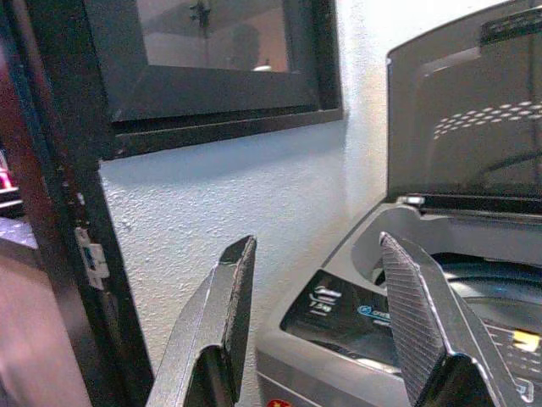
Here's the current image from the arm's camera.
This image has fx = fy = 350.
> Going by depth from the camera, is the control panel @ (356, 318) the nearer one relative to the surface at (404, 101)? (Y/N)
Y.
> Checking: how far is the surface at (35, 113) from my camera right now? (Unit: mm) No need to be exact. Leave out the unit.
348
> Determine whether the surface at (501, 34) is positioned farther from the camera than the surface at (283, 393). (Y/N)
Y.
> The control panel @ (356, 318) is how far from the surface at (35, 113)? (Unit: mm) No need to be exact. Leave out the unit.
381
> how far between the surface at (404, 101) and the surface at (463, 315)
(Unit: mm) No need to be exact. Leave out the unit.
558
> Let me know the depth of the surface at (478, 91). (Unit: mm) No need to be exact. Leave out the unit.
503
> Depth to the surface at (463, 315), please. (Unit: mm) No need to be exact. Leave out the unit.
73
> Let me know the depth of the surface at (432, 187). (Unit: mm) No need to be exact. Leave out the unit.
582
